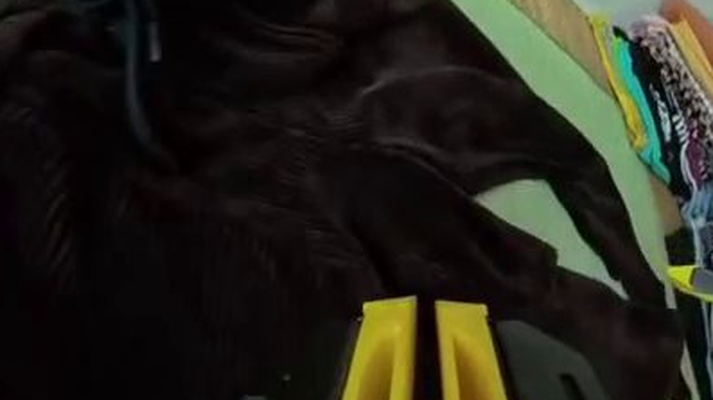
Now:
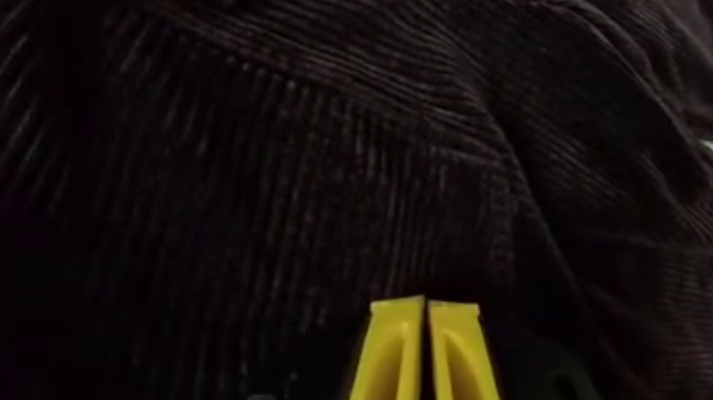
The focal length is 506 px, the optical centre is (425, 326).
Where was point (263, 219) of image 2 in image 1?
[208, 308]
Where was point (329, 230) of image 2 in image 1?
[249, 314]
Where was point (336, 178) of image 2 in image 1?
[250, 281]
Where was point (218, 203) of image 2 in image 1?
[180, 298]
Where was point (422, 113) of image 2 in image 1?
[302, 236]
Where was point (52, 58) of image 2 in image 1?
[75, 206]
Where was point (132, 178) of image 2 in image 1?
[128, 283]
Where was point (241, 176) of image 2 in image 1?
[193, 282]
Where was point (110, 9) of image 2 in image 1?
[105, 175]
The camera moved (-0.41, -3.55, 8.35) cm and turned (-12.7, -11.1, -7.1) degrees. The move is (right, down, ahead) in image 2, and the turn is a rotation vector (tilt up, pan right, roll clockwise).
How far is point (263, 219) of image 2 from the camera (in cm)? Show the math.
In image 1: (208, 308)
Lens distortion: too large to triangulate
Estimated depth ≈ 13.6 cm
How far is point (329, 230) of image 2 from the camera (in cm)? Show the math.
In image 1: (249, 314)
Lens distortion: small
Without the rotation = (249, 314) rotated by (12.7, 11.1, 7.1) degrees = (359, 187)
Disparity in y = 187 - 230 = -43 px
Pixels from centre = 187 - 326 = -139 px
Depth = (focal length · move down - pixels from centre · move ahead) / disparity = (506 · (-3.55) - (-139) · 8.35) / (-43) = (-1796.3 - (-1160.65)) / (-43) = -635.65 / (-43) = 14.8 cm
